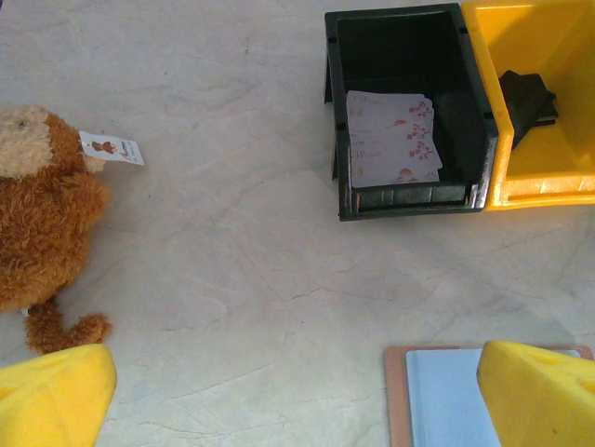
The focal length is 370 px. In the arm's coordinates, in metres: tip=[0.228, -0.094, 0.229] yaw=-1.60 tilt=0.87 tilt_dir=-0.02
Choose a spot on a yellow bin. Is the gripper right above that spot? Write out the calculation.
Yellow bin: pixel (544, 37)
Spot straight below the gripper: (300, 378)
Gap right in the picture ≈ 0.236 m
Gap up in the picture ≈ 0.290 m
Picture right, in the arm's axes = (cos(yaw), sin(yaw)) = (cos(-1.60), sin(-1.60)) = (-0.029, -1.000)
Picture up, in the arm's axes = (-sin(yaw), cos(yaw)) = (1.000, -0.029)
Move = gap right × picture right + gap up × picture up = 0.236 × (-0.029, -1.000) + 0.290 × (1.000, -0.029) = (0.283, -0.244) m
New position = tip + move = (0.228, -0.094) + (0.283, -0.244) = (0.511, -0.338) m
Length of the move = √(0.283² + (-0.244)²) = 0.374 m
Lined up (within 0.02 m)? 0.374 ≥ 0.02, so no
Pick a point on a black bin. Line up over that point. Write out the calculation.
Black bin: pixel (402, 50)
Spot straight below the gripper: (300, 378)
Gap right in the picture ≈ 0.104 m
Gap up in the picture ≈ 0.286 m
Picture right, in the arm's axes = (cos(yaw), sin(yaw)) = (cos(-1.60), sin(-1.60)) = (-0.029, -1.000)
Picture up, in the arm's axes = (-sin(yaw), cos(yaw)) = (1.000, -0.029)
Move = gap right × picture right + gap up × picture up = 0.104 × (-0.029, -1.000) + 0.286 × (1.000, -0.029) = (0.283, -0.112) m
New position = tip + move = (0.228, -0.094) + (0.283, -0.112) = (0.511, -0.206) m
Length of the move = √(0.283² + (-0.112)²) = 0.304 m
Lined up to begin with (within 0.02 m)? 0.304 ≥ 0.02, so no
